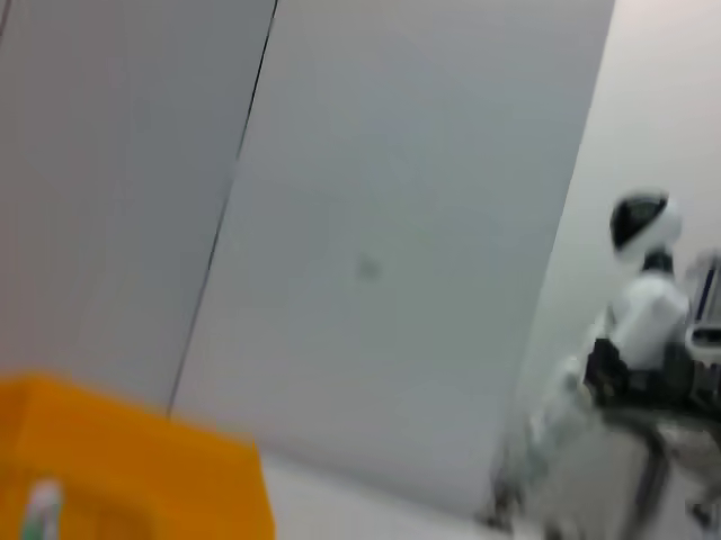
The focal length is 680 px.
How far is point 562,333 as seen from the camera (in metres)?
2.465

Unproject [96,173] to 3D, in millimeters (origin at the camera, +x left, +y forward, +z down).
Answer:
(223, 602, -87)

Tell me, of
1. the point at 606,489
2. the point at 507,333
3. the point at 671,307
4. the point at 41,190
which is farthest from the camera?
the point at 606,489

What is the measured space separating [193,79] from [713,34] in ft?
7.583

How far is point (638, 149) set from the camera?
2.450 metres

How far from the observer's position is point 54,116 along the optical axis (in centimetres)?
53.5

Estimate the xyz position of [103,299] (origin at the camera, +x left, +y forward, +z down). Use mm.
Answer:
(239, 661, 25)

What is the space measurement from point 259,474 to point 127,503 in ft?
0.439

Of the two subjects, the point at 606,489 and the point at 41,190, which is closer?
the point at 41,190

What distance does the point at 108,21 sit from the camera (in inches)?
22.37

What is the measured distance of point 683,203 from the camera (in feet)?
7.975

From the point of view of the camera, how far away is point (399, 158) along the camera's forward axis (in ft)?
2.714

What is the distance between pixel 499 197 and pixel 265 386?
1.190ft

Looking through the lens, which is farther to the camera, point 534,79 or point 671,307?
point 671,307

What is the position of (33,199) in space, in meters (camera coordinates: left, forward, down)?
(0.247, 0.536, -0.057)

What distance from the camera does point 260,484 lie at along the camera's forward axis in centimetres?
46.7

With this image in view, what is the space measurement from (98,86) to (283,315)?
1.184ft

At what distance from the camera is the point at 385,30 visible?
0.834 m

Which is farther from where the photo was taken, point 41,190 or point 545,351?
point 545,351

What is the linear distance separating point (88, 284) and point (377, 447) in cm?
38.1

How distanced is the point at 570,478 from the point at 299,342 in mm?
1796

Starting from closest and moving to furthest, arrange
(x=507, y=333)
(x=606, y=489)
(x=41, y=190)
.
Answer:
(x=41, y=190)
(x=507, y=333)
(x=606, y=489)

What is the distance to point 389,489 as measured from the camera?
0.808 metres
